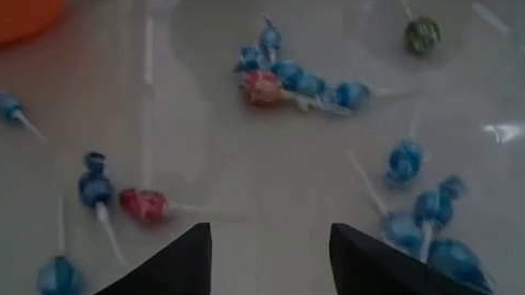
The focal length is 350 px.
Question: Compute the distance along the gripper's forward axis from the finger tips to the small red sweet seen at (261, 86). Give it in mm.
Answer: 178mm

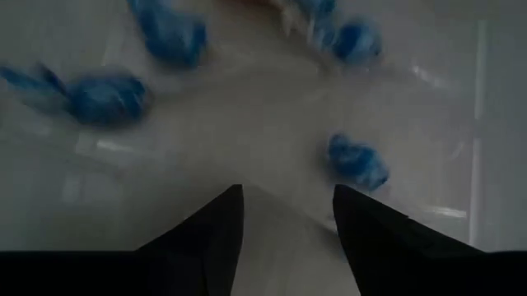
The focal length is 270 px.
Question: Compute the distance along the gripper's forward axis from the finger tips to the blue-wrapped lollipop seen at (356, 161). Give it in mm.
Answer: 22mm

